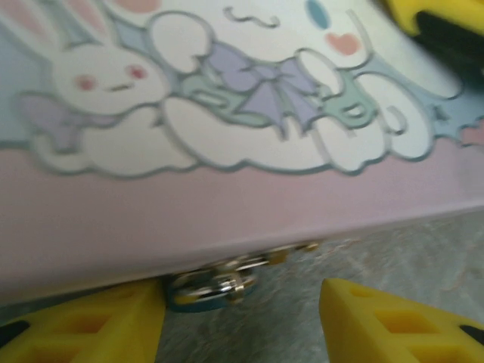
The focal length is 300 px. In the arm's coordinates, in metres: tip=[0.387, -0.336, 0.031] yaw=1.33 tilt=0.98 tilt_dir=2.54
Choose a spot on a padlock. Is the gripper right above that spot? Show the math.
Padlock: pixel (210, 286)
Spot straight below the gripper: (242, 292)
Gap right in the picture ≈ -0.013 m
Gap up in the picture ≈ 0.000 m
Picture right, in the arm's axes = (cos(yaw), sin(yaw)) = (cos(1.33), sin(1.33)) = (0.238, 0.971)
Picture up, in the arm's axes = (-sin(yaw), cos(yaw)) = (-0.971, 0.238)
Move = gap right × picture right + gap up × picture up = -0.013 × (0.238, 0.971) + 0.000 × (-0.971, 0.238) = (-0.003, -0.013) m
Target = tip + move = (0.387, -0.336) + (-0.003, -0.013) = (0.384, -0.349) m
Distance to move = √((-0.003)² + (-0.013)²) = 0.013 m
Lined up (within 0.02 m)? 0.013 < 0.02, so yes
